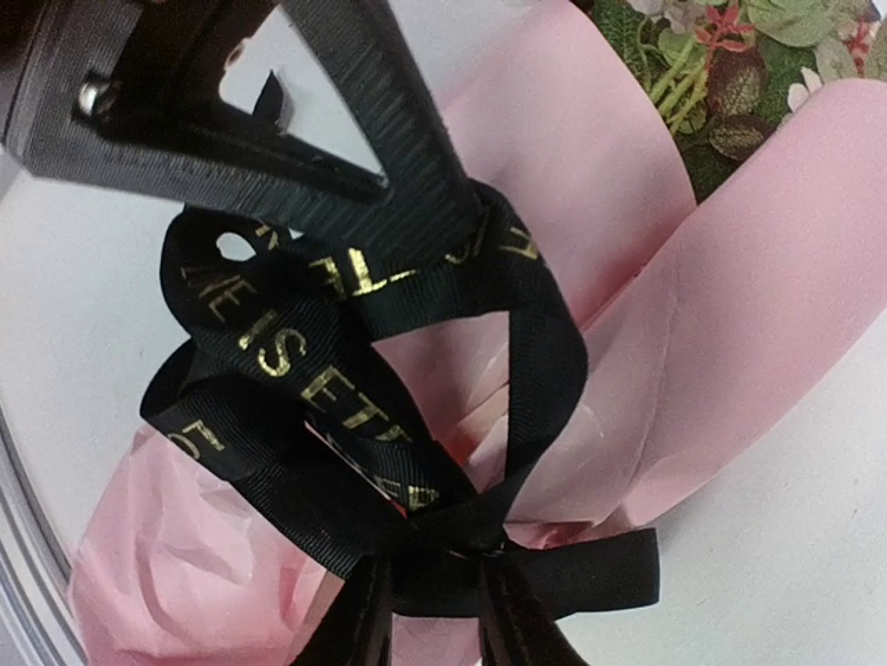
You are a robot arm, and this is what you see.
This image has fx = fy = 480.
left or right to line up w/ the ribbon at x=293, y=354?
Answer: Left
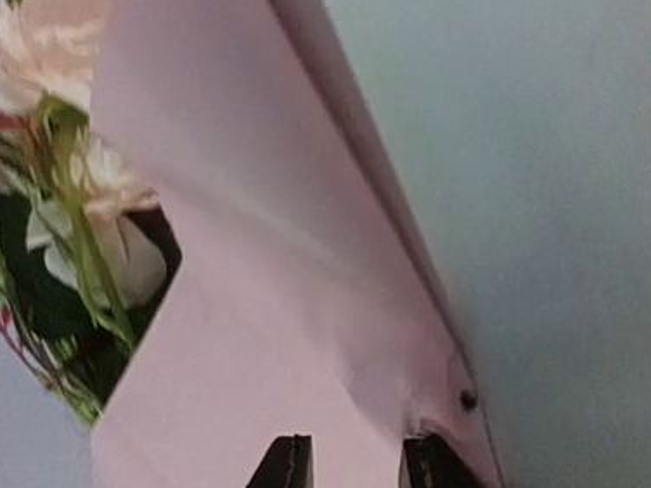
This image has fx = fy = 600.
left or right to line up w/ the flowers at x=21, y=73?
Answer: Left
